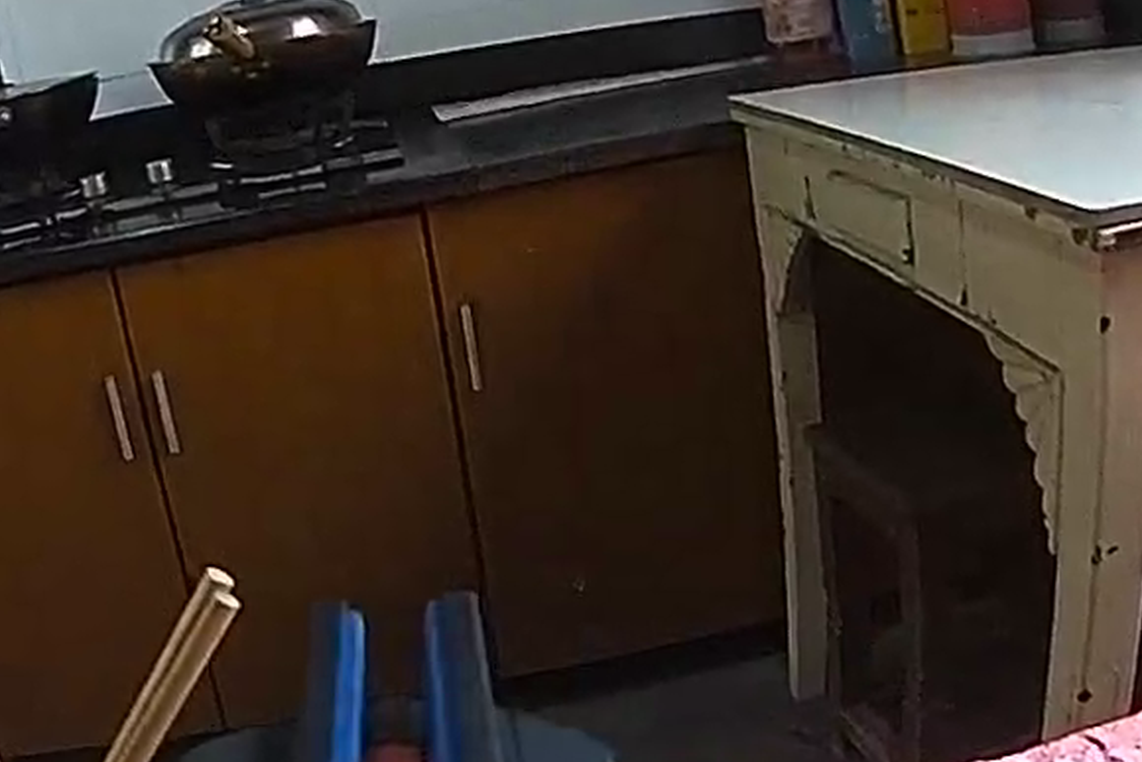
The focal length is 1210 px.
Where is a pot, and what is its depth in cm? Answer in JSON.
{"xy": [272, 46], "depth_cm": 158.6}
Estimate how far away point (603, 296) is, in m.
1.49
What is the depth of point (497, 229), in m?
1.46
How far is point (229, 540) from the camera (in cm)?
154.9
